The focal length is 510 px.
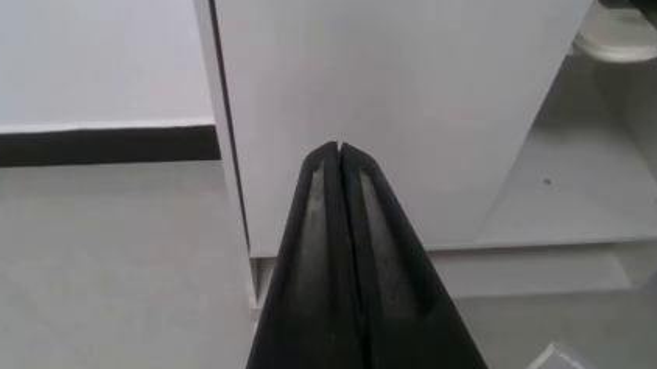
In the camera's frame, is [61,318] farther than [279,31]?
Yes

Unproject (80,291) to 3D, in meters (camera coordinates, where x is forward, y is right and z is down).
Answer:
(0.571, -0.290, 0.125)

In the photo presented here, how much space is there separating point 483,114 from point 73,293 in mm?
487

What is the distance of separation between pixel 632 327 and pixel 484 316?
0.17 metres

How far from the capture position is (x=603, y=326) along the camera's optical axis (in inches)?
23.54

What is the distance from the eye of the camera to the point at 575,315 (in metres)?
0.60

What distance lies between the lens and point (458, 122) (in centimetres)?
36.5

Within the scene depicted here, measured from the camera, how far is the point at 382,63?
0.32 metres

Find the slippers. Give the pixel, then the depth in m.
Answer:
(626,35), 0.387 m

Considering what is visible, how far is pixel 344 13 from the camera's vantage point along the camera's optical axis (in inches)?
11.30

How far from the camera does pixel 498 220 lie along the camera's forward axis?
0.51 meters

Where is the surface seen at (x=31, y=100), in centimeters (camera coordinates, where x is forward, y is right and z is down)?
(58.9, -36.0, -10.2)

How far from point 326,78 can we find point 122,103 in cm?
38.3

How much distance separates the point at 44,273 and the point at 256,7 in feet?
1.55

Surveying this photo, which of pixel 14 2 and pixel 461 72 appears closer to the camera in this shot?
pixel 461 72

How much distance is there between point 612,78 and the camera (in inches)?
23.87

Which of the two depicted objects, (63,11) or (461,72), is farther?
(63,11)

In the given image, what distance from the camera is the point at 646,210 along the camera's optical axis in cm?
52.1
